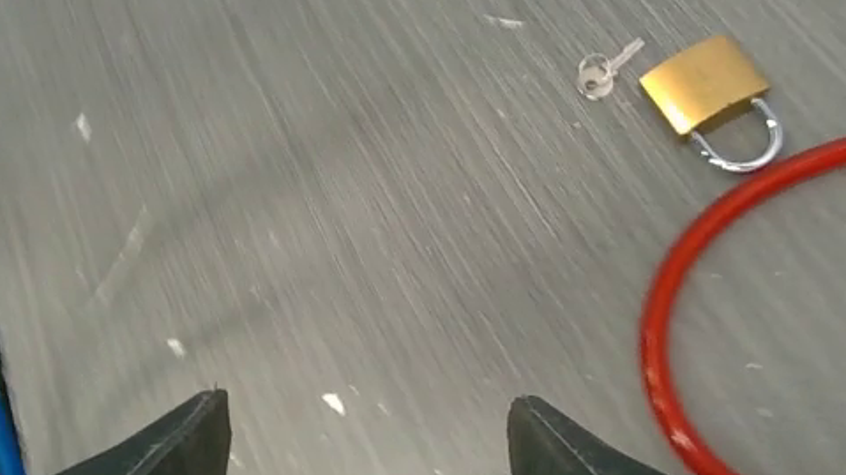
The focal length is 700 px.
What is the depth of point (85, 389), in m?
0.415
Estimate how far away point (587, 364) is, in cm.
33.4
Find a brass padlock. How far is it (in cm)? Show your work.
Location: (702, 87)
Endpoints: (680, 53), (766, 163)
Apparent span = √((766 - 680)² + (163 - 53)²) = 140 px
Physical span ≈ 6.9 cm
Distance from the camera = focal length · physical span / apparent span = 700 · 6.9 / 140 = 34.5 cm
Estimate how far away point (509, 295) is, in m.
0.355
